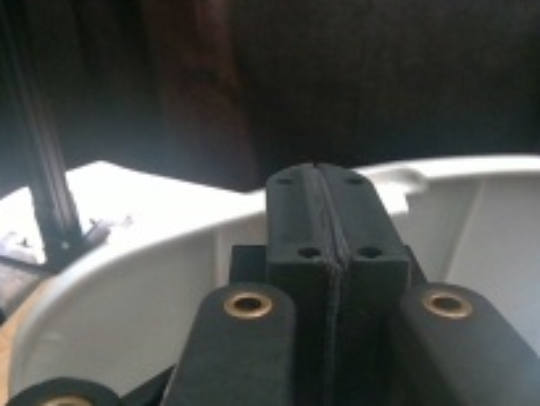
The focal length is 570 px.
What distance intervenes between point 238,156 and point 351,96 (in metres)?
0.343

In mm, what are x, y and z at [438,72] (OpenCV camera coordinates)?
(334, -259, 1136)

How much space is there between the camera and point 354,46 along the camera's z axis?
1166 millimetres

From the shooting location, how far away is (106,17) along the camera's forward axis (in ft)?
4.405

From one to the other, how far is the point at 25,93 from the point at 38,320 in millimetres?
1354

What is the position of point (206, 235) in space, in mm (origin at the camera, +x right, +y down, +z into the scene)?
(-13, 7, 116)

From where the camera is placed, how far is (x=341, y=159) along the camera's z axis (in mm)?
1319

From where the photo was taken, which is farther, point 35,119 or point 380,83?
point 35,119

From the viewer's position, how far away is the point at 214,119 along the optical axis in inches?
54.76

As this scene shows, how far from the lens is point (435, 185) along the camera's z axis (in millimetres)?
133

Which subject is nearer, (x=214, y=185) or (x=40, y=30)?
(x=40, y=30)

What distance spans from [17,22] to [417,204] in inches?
52.35

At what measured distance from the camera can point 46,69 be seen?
1365 mm

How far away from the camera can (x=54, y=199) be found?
1485 mm

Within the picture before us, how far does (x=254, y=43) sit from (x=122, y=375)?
1.180 metres

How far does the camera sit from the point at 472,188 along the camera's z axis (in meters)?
0.138

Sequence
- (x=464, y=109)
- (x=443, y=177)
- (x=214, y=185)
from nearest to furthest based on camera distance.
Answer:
(x=443, y=177) < (x=464, y=109) < (x=214, y=185)

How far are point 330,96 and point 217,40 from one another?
0.921 feet

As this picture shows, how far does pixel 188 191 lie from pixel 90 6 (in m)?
0.519

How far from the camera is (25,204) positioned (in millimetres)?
1583

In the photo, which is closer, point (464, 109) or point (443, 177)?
point (443, 177)

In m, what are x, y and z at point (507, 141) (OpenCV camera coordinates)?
(0.481, -0.126, 1.166)

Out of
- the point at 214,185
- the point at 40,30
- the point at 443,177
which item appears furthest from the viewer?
the point at 214,185
